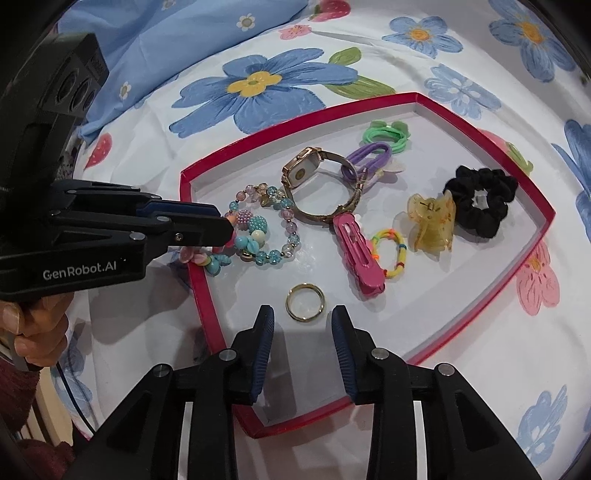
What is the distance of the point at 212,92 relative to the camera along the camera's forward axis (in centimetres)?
27.3

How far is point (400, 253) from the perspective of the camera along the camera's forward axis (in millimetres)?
138

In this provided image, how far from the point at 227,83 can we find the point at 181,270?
12.43 inches

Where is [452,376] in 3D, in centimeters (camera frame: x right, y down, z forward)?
(5.5, 4.5, 6.0)

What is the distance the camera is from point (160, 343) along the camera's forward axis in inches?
4.71

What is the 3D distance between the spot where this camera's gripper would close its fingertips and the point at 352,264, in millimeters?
43

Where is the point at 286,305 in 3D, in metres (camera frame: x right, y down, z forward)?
(-0.008, 0.032, 0.135)

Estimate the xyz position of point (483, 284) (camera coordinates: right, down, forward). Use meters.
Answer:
(0.128, 0.021, 0.120)

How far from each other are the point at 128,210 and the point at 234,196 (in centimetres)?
9.0

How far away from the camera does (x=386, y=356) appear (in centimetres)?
7.5

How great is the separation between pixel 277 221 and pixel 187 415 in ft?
0.487

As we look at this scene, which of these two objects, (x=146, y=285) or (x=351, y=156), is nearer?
(x=146, y=285)

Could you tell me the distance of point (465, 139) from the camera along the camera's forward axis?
17.6 centimetres

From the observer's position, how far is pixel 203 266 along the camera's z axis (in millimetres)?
143

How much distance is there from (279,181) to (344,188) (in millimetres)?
54

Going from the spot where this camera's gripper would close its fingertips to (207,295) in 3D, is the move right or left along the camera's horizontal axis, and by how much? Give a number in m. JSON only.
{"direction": "left", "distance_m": 0.058}

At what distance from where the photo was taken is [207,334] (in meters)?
0.108

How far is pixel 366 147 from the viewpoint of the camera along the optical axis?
0.172 m

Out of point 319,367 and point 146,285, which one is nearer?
point 319,367

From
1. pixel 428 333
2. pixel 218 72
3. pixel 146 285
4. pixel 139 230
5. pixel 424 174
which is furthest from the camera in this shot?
pixel 218 72

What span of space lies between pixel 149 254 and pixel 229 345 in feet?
0.237

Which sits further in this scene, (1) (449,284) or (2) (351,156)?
(2) (351,156)

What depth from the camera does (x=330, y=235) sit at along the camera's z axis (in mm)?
155

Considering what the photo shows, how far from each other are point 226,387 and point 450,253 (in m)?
0.155

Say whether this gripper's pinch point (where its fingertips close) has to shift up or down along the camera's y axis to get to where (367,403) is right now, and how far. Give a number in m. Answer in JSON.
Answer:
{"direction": "down", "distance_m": 0.017}

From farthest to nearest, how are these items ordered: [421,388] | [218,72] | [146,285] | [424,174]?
1. [218,72]
2. [424,174]
3. [146,285]
4. [421,388]

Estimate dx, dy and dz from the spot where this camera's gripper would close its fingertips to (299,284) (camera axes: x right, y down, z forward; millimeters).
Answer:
(-2, -17, 11)
